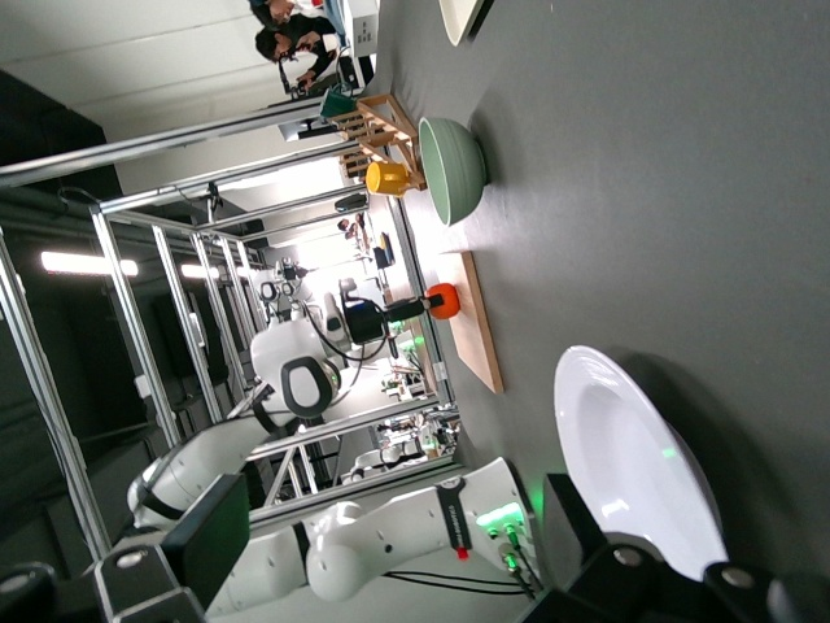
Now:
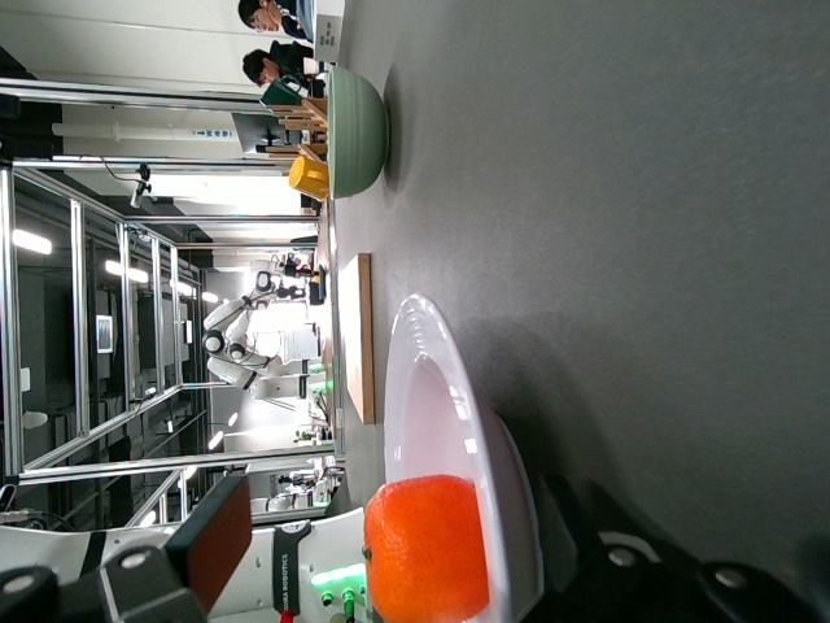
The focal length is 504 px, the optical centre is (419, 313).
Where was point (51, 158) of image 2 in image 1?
[134, 197]
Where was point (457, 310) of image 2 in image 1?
[602, 337]
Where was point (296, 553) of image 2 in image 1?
[459, 503]
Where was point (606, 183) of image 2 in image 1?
[733, 309]
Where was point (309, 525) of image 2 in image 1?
[462, 479]
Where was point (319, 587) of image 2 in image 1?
[484, 526]
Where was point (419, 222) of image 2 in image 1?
[543, 256]
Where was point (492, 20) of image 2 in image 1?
[610, 153]
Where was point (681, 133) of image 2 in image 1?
[783, 306]
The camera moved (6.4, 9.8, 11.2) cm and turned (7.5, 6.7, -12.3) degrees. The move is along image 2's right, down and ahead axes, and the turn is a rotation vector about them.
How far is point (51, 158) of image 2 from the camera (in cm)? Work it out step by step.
In image 1: (134, 197)
Lens distortion: small
Without the rotation = (134, 197) rotated by (-7.5, -6.7, 12.3) degrees = (88, 192)
Disparity in x = 88 - 51 = 37 px
Pixels from centre = 88 - 419 = -331 px
Depth = (focal length * move right - pixels from centre * move ahead) / disparity = (504 * 6.4 - (-331) * 11.2) / 37 = (3225.6 - (-3707.2)) / 37 = 6932.8 / 37 = 187.4 cm
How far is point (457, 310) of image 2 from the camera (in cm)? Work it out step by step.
In image 1: (602, 337)
Lens distortion: small
Without the rotation = (602, 337) rotated by (-7.5, -6.7, 12.3) degrees = (525, 433)
Disparity in y = 433 - 310 = 123 px
Pixels from centre = 433 - 313 = 120 px
Depth = (focal length * move down - pixels from centre * move ahead) / disparity = (504 * 9.8 - 120 * 11.2) / 123 = (4939.2 - 1344) / 123 = 3595.2 / 123 = 29.2 cm
